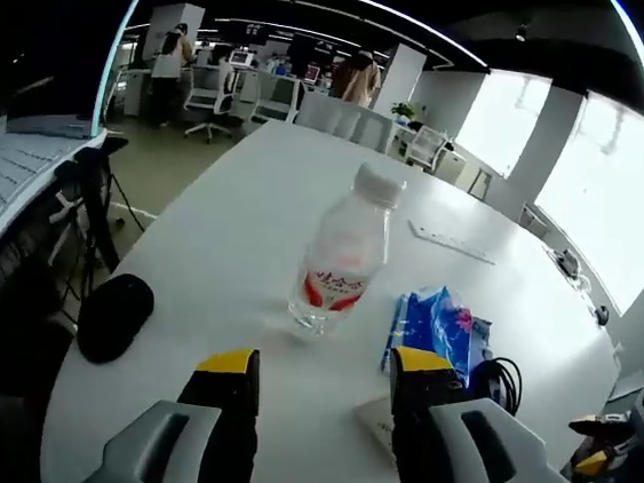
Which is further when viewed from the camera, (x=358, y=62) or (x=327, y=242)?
(x=358, y=62)

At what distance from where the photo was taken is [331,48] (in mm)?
2428

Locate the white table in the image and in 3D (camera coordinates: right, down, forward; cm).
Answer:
[238, 236], at (-11.1, -0.7, 30.9)

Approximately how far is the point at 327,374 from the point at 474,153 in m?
4.246

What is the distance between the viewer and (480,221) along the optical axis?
765 millimetres

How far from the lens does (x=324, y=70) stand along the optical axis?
8.608 ft

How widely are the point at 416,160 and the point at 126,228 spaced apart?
10.816 ft

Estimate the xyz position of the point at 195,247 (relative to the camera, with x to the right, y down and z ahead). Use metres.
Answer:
(-0.155, 0.007, 0.267)

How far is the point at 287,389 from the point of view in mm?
180

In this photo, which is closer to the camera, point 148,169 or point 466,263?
point 466,263

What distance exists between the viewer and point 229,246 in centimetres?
29.0

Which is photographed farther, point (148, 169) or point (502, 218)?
point (148, 169)

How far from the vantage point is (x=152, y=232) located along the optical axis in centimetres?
25.8

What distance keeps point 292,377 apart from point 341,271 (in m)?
0.112

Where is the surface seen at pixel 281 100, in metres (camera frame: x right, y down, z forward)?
(-0.430, -1.506, 2.240)

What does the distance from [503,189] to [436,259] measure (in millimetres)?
1407

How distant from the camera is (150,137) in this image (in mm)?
2085

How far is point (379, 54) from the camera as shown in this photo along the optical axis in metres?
4.395

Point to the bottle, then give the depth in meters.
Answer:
(343,254), 0.157 meters
